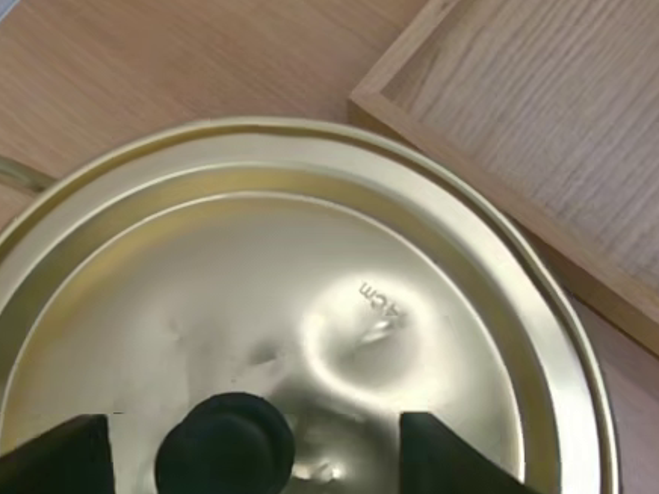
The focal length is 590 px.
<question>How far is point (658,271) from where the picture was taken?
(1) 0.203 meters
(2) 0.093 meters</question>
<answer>1</answer>
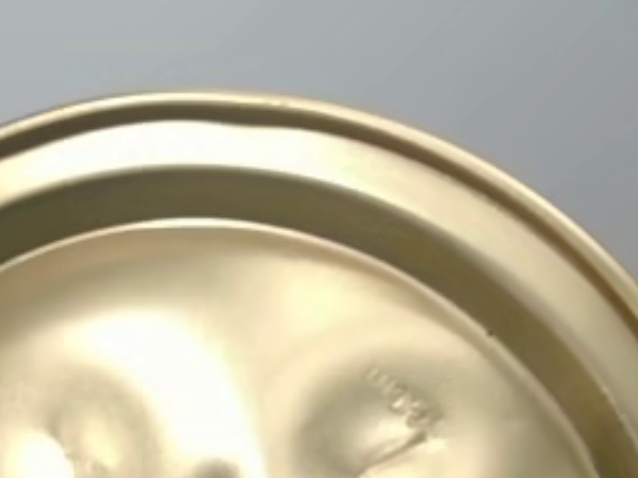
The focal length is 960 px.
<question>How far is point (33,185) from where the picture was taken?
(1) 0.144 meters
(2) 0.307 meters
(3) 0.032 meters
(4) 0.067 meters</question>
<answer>1</answer>
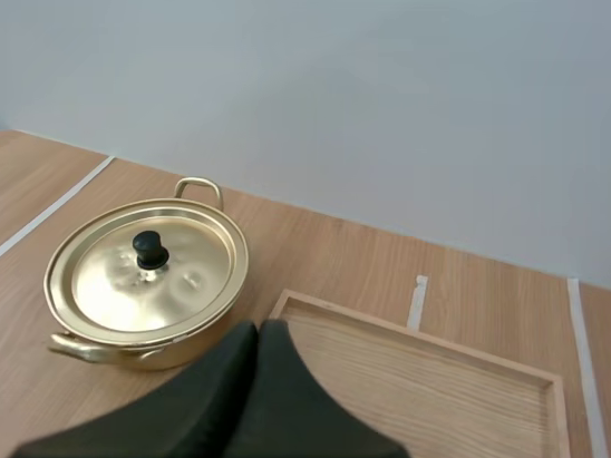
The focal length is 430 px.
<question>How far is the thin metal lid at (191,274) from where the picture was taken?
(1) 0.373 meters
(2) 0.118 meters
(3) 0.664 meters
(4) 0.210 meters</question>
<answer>1</answer>
